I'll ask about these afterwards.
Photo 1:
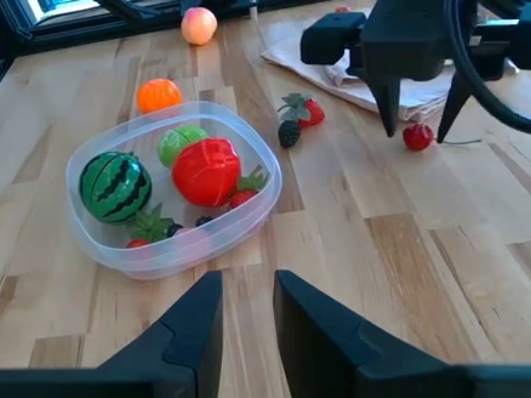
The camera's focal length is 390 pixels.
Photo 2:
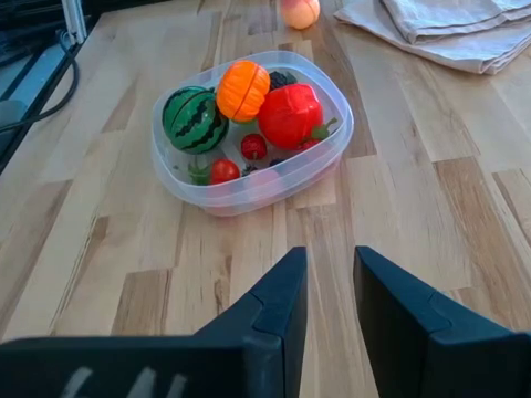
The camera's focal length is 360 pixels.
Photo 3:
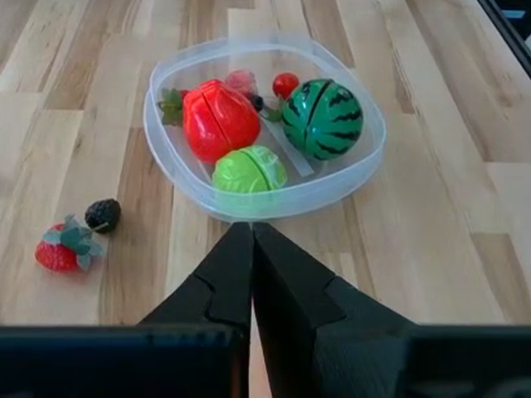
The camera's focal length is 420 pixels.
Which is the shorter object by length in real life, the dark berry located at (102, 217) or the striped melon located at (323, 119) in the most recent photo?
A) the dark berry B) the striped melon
A)

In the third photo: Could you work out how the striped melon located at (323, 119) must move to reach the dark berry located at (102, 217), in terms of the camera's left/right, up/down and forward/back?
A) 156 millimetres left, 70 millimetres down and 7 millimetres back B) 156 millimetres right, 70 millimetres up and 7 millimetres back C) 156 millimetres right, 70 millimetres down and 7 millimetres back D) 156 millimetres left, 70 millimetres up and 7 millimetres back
A)

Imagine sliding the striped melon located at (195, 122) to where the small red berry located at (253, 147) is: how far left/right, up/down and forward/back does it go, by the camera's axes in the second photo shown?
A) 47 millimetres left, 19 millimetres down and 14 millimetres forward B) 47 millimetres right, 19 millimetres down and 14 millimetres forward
B)

